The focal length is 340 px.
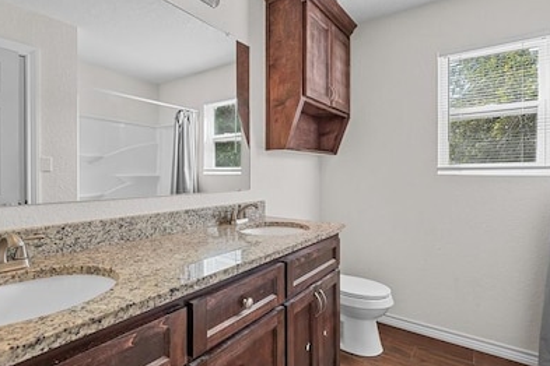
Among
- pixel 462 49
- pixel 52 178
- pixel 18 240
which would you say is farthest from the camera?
pixel 462 49

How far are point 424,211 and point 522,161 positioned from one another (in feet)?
2.13

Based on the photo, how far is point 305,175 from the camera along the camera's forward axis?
2.78 meters

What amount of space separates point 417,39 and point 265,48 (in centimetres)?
120

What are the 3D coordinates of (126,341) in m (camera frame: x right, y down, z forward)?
(-0.34, 0.36, 0.73)

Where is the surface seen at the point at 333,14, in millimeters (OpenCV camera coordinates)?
(393, -1221, 2469)

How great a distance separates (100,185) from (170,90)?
1.96ft

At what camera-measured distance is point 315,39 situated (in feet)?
7.30

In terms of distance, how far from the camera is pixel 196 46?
1.70m

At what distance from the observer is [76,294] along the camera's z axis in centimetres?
94

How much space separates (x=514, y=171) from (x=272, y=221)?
160 centimetres

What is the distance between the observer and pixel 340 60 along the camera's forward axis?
2.67m

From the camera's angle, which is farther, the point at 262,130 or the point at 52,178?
the point at 262,130

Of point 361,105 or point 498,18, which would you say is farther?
point 361,105

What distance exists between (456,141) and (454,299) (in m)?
1.11

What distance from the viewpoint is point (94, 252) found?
1153mm

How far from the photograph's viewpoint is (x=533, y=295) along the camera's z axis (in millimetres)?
2351

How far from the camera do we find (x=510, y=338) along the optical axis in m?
2.41

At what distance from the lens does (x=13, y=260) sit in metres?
0.90

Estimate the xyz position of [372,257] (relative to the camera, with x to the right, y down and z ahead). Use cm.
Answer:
(74, 59, 284)

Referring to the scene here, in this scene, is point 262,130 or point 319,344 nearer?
point 319,344

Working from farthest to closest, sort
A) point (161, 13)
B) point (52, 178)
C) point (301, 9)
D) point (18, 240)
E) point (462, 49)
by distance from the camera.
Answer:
point (462, 49) → point (301, 9) → point (161, 13) → point (52, 178) → point (18, 240)

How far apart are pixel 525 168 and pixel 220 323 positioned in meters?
2.27
